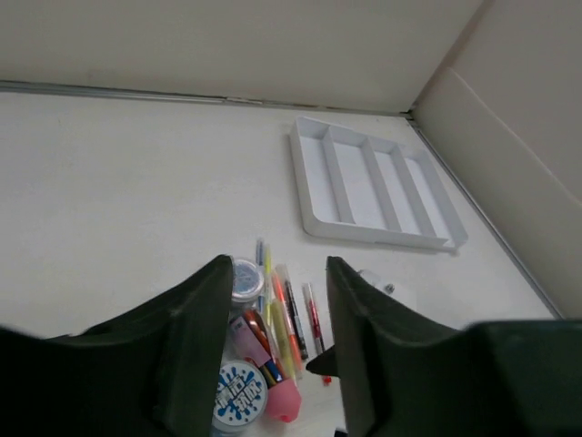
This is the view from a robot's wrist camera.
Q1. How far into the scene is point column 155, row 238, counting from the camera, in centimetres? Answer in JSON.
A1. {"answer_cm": 48.5}

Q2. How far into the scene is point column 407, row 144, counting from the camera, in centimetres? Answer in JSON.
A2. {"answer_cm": 89.2}

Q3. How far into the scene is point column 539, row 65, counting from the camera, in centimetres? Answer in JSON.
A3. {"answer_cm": 73.2}

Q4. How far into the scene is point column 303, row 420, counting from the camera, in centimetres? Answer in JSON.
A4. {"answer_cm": 41.6}

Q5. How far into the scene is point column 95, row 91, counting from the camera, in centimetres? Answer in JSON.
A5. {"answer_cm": 61.2}

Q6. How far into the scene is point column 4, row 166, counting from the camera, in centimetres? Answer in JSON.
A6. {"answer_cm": 46.9}

